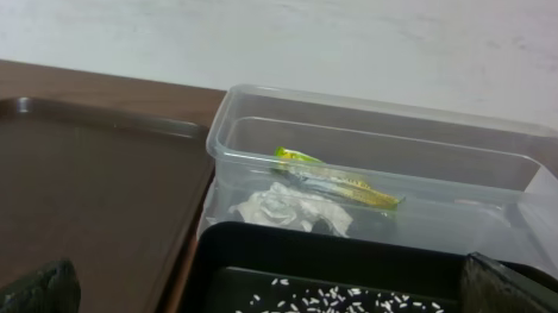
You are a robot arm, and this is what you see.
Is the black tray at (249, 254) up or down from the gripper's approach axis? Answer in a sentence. Move the gripper down.
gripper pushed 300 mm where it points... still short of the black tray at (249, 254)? No.
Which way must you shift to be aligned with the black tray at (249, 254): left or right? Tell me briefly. The black tray at (249, 254)? left.
